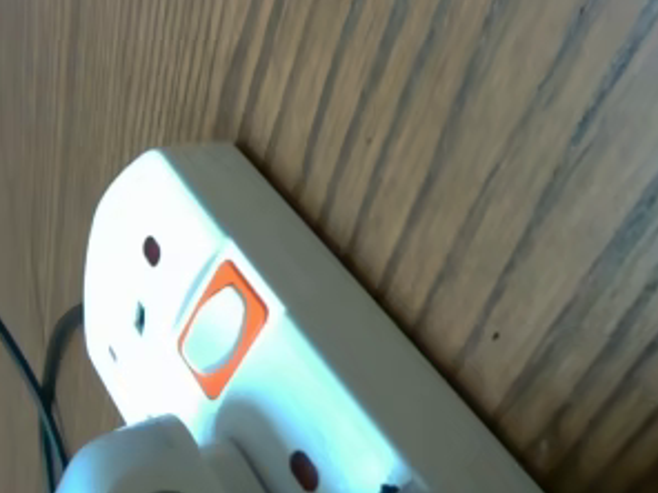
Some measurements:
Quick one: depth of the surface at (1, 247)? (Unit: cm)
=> Roughly 34.4cm.
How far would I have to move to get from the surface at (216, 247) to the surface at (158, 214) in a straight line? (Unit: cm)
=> Somewhere around 1.8cm.
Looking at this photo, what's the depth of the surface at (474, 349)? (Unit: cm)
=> Maybe 10.9cm.
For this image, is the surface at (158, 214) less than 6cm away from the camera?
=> no
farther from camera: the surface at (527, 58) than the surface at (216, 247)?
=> no
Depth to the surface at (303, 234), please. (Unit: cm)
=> About 13.3cm.
